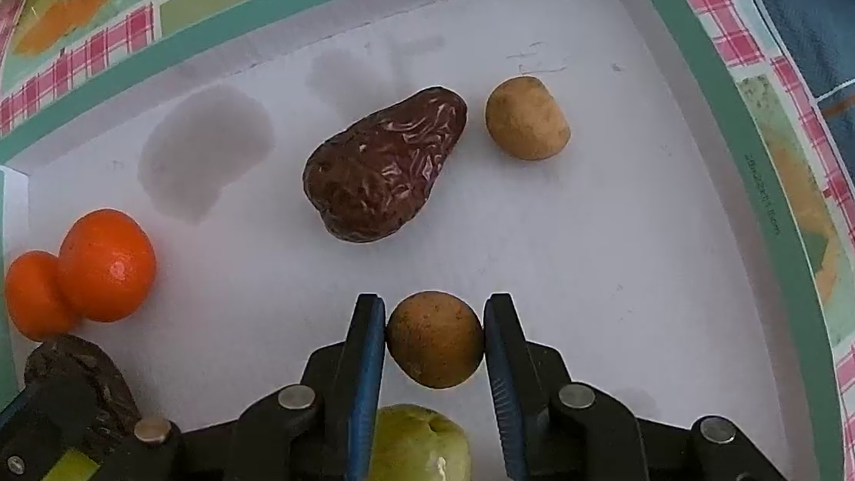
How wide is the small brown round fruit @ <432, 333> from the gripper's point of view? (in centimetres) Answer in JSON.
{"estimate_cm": 2.6}

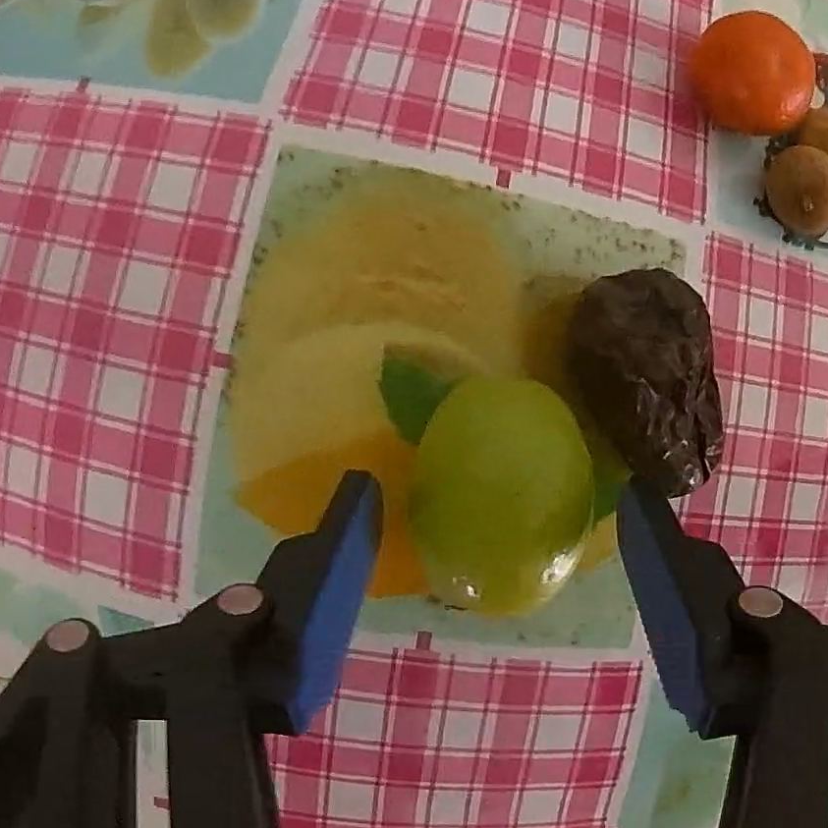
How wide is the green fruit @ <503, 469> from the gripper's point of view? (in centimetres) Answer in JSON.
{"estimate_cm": 3.6}

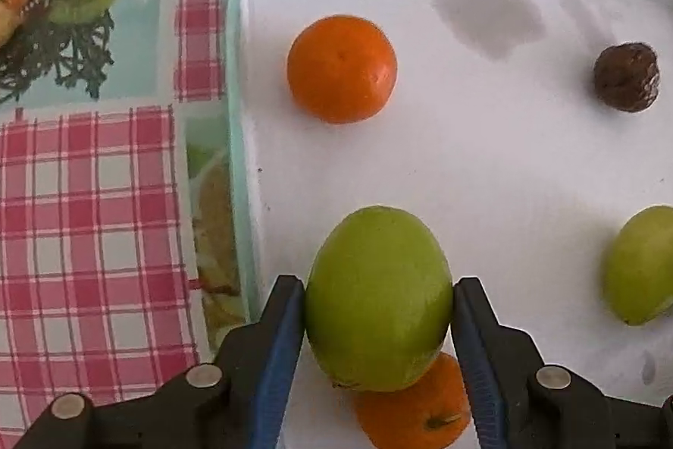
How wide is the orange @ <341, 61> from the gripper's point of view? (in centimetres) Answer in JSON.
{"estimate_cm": 3.4}

